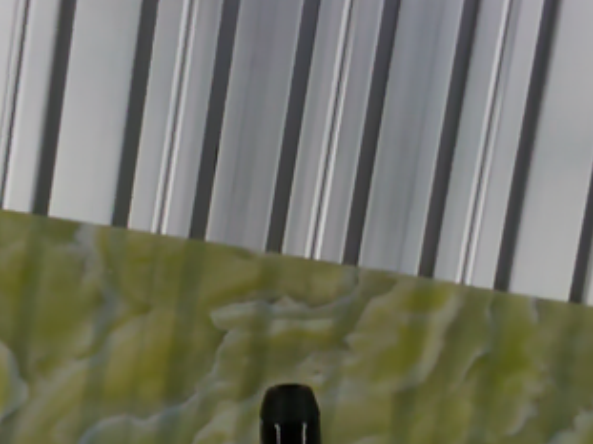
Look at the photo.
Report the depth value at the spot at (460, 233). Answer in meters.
0.447 m
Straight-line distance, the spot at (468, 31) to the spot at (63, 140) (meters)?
0.213 m
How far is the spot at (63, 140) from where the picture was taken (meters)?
0.439 m
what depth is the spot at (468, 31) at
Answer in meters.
0.447 m
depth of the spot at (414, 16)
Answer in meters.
0.446 m
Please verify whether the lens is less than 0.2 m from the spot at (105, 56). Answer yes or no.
No
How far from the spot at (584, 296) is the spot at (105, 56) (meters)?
0.275 m
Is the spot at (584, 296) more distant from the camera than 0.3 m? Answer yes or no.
Yes
